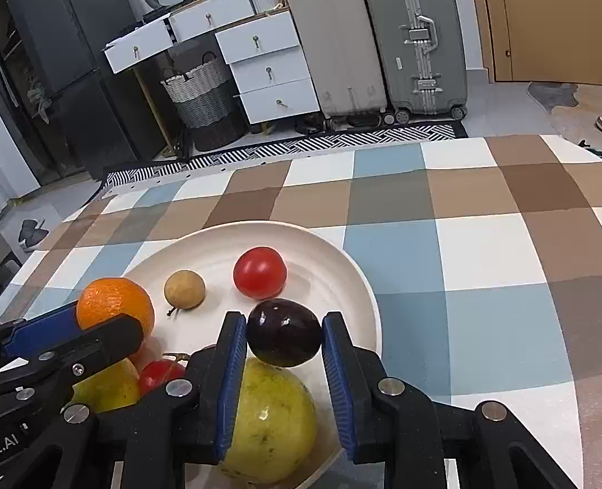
Input: The spot at (5, 88) vs the spot at (529, 399): is the first one nearer the camera? Return a boolean.
Output: false
Input: Between the spot at (9, 136) and the spot at (177, 30), what's closest to the camera?
Output: the spot at (177, 30)
Input: What's the depth of the spot at (328, 119) in this frame?
Output: 171 centimeters
Input: The spot at (355, 417) and the spot at (249, 194): which is further from the camera?
Output: the spot at (249, 194)
Input: I'd like to know the distance between the spot at (328, 119) and the spot at (249, 194).
Output: 147 centimeters
Input: Say how far the spot at (529, 399) is from the spot at (355, 417).
Output: 14 centimeters
